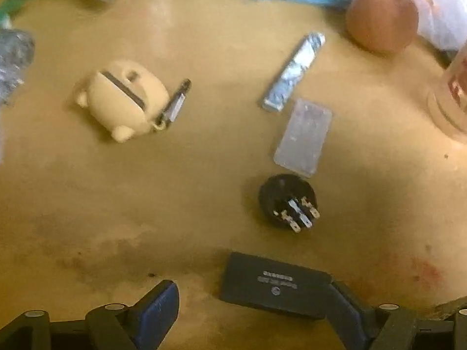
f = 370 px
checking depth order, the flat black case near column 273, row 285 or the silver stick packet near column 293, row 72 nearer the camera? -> The nearer one is the flat black case.
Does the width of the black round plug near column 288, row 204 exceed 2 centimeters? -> Yes
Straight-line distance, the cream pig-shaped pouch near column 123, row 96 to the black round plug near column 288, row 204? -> Straight line: 13.7 centimeters.
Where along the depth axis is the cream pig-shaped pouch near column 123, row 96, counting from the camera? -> I'd estimate 23.8 centimeters.
